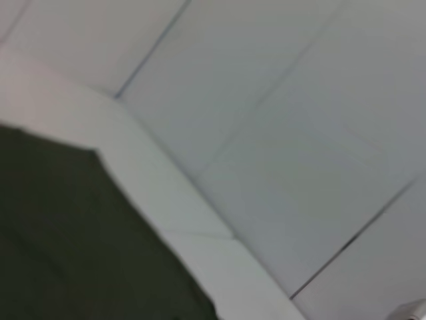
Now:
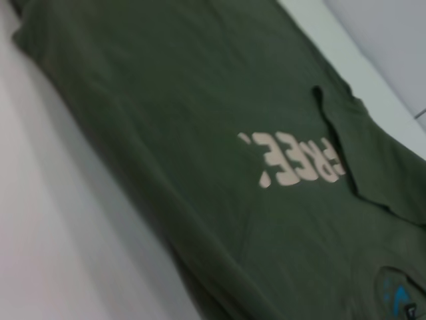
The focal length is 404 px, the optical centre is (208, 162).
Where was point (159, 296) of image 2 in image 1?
out of view
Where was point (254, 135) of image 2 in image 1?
out of view
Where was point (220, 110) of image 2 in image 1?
out of view
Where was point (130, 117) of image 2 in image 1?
out of view
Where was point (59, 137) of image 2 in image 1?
out of view
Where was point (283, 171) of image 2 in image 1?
out of view
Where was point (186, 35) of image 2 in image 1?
out of view
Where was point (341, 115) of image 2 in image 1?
out of view
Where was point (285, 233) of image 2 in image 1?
out of view
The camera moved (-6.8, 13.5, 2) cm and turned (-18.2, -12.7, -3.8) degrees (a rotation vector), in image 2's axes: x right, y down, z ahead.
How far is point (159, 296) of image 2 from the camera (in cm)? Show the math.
Same point in image 1: out of view, so can't triangulate
Depth ≈ 20.1 cm
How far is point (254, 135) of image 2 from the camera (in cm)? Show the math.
Same point in image 1: out of view, so can't triangulate
Depth ≈ 35.8 cm
